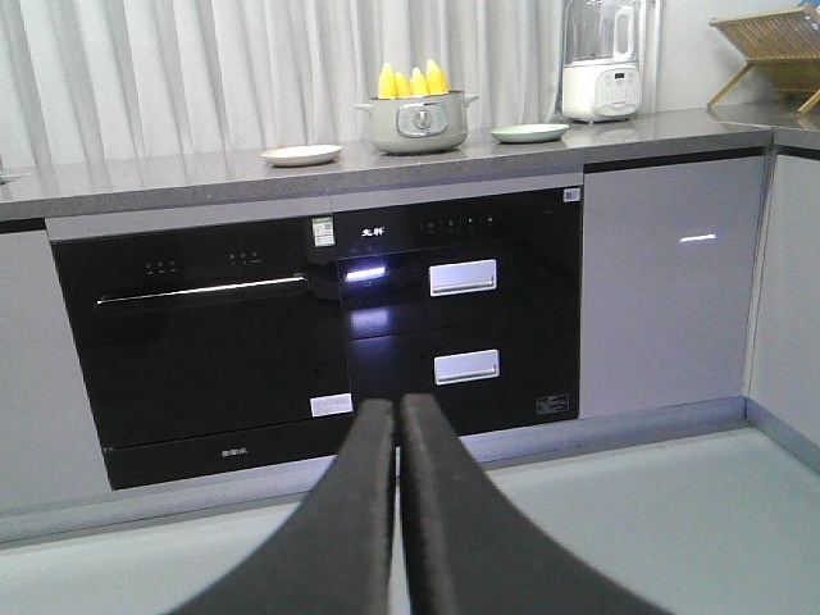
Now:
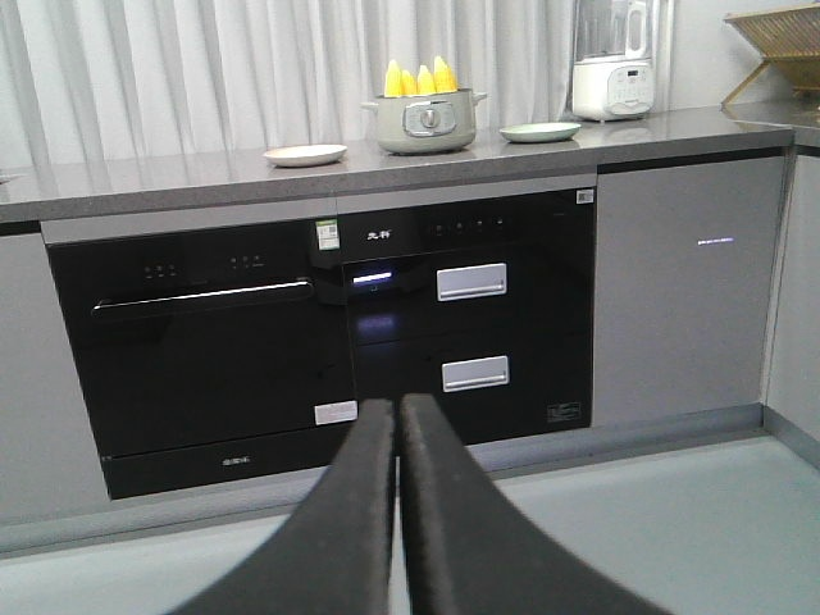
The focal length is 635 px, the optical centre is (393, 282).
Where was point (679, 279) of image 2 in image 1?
[664, 275]
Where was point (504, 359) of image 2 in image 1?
[494, 353]
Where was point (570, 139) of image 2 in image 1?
[559, 139]
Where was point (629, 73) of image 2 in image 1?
[616, 76]
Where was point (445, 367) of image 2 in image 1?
[437, 360]
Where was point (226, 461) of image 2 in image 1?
[224, 453]
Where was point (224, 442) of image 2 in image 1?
[223, 434]
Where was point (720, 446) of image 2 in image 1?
[705, 438]
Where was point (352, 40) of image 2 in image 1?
[347, 43]
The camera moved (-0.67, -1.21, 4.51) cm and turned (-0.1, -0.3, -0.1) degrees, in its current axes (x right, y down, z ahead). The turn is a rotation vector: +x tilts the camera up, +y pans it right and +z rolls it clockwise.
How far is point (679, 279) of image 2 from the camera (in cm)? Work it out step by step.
In image 1: (664, 275)
Lens distortion: small
Corrected for the turn = (664, 275) rotated by (0.1, 0.3, 0.1) degrees = (668, 274)
Shift in x = 668 − 679 = -11 px
Pixels from centre = 668 − 393 = 275 px
Depth = (focal length × move right − pixels from centre × move ahead) ÷ shift = (635 × (-0.67) − 275 × 4.51) ÷ (-11) = (-425.45 − 1240.25) ÷ (-11) = -1665.7 ÷ (-11) = 151.4 cm
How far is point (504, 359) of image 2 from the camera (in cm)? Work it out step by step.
In image 1: (494, 353)
Lens distortion: small
Corrected for the turn = (494, 353) rotated by (0.1, 0.3, 0.1) degrees = (497, 352)
Shift in x = 497 − 504 = -7 px, too small to triangulate
Estimated depth ≈ 152.9 cm
